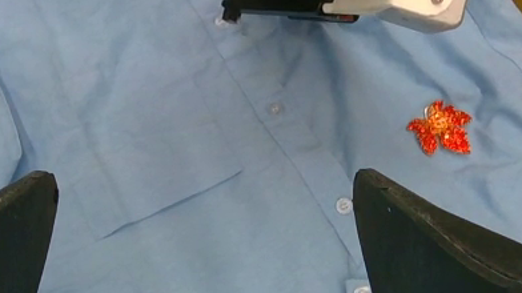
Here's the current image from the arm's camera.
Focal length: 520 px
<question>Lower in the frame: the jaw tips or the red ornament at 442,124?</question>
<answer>the jaw tips</answer>
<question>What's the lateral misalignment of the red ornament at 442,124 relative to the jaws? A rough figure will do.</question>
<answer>17 centimetres to the right</answer>
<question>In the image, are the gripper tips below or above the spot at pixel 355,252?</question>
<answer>above</answer>
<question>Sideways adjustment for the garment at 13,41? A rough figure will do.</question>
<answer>16 centimetres to the left</answer>
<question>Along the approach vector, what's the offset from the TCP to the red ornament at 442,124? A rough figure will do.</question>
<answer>17 centimetres</answer>
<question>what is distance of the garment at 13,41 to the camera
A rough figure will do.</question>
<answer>42 centimetres</answer>
